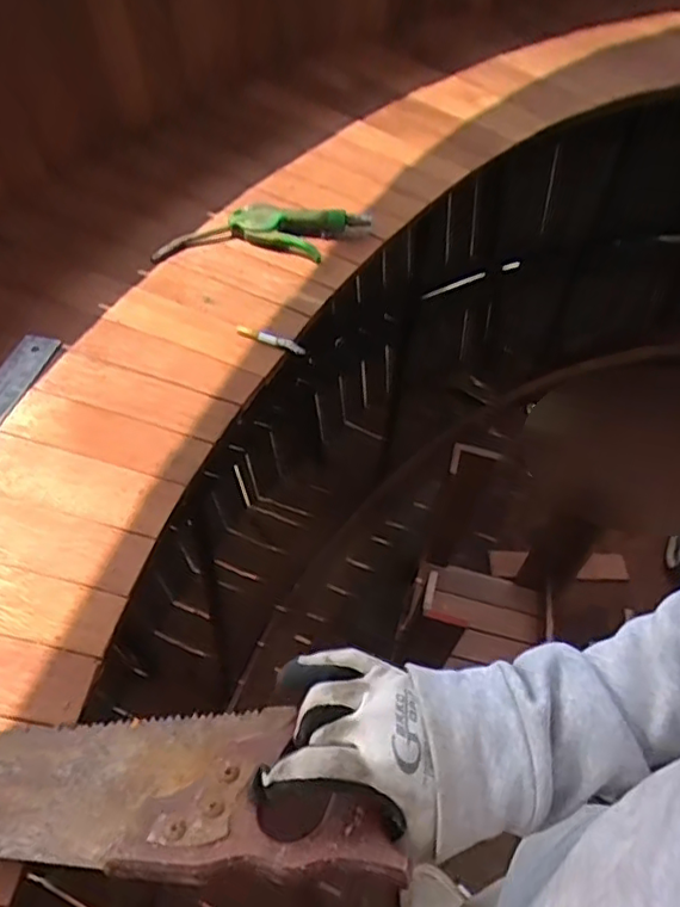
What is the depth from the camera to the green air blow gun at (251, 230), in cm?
78.7
